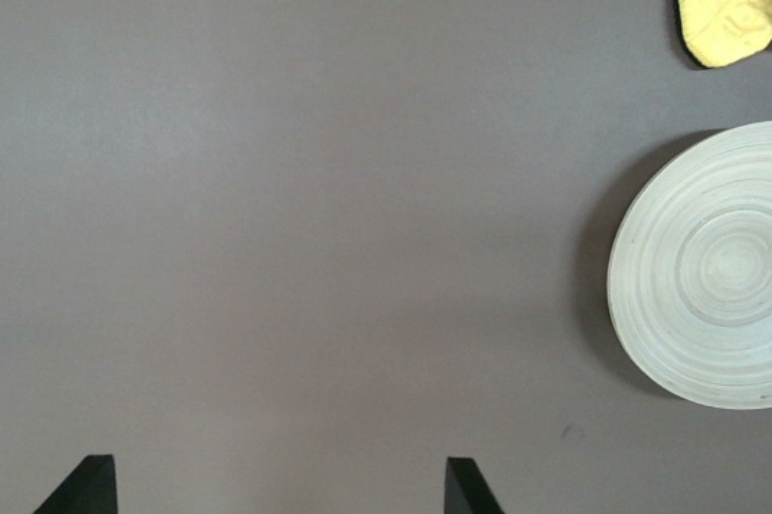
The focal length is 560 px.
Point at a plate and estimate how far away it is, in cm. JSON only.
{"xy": [690, 262], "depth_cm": 58.5}
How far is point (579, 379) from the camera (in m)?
0.638
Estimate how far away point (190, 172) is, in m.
0.600
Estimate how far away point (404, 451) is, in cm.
66.0
